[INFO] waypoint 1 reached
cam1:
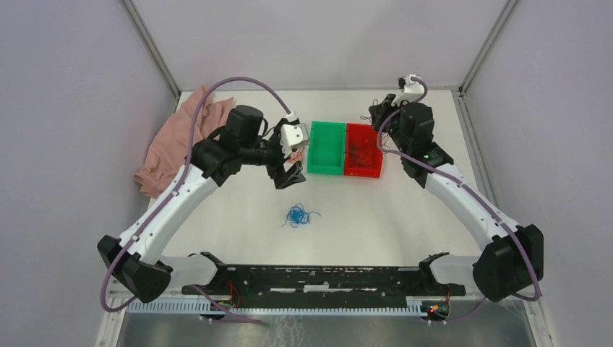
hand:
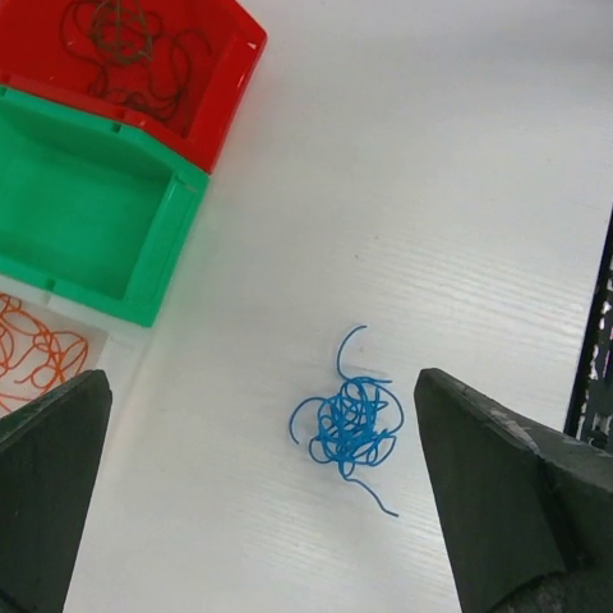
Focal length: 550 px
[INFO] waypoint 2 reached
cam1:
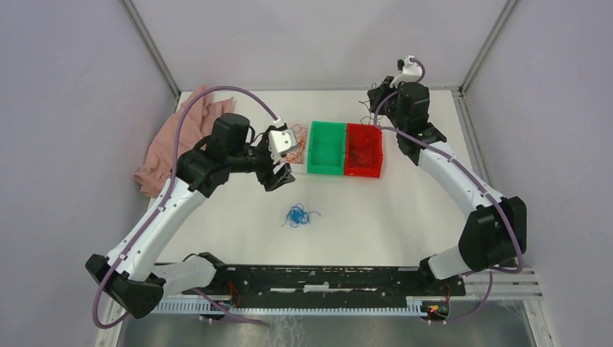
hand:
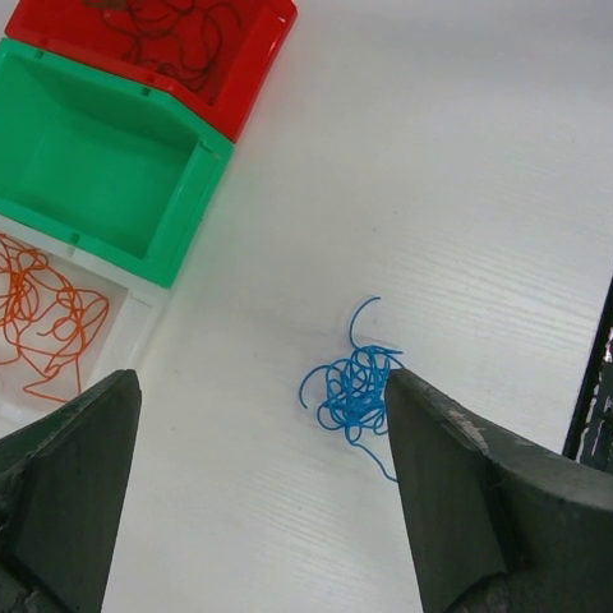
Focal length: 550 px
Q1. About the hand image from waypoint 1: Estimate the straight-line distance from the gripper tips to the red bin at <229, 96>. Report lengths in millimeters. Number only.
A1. 315

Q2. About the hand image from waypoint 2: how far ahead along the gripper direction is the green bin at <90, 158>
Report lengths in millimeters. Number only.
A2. 310

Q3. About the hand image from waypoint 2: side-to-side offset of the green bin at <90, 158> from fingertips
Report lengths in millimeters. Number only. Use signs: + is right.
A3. -145

